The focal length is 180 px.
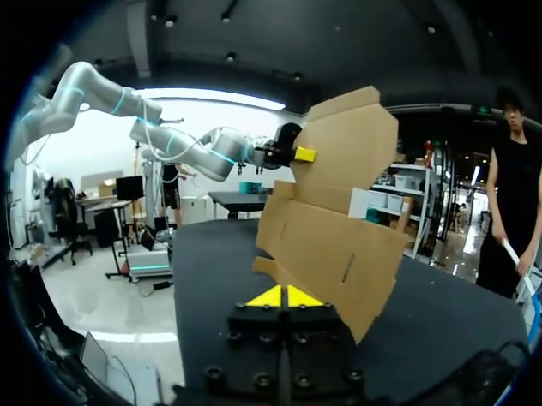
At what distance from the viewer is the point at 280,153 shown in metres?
0.408

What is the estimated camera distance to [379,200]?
2521 mm

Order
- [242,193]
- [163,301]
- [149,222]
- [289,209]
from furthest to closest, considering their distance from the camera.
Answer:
[242,193], [149,222], [163,301], [289,209]

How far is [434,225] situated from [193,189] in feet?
13.374

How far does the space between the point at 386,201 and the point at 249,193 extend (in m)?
2.076

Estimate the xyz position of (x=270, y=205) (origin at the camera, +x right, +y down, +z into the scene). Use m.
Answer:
(-0.001, 0.005, 0.433)

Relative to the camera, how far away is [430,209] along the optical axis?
195.2 cm

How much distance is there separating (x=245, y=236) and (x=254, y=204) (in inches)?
35.09

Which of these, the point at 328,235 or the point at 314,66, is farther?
the point at 314,66

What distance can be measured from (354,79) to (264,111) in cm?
195.6

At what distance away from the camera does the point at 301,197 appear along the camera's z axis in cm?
35.5

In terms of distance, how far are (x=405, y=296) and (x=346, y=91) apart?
3694mm

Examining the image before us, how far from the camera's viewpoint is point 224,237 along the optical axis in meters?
0.621

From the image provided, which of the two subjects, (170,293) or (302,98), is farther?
(302,98)

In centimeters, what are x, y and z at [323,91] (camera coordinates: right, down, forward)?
(112.5, -255.6, 335.8)

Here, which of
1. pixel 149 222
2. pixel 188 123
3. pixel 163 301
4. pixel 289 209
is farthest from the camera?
pixel 188 123

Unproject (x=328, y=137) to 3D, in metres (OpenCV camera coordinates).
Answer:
(0.104, -0.122, 0.303)

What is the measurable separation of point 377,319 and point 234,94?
3.395 m

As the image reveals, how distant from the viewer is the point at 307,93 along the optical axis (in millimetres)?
3484

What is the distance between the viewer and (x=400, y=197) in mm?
2114

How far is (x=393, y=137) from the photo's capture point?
0.183 meters

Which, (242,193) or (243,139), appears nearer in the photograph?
(243,139)

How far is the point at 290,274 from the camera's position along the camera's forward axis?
1.084 ft
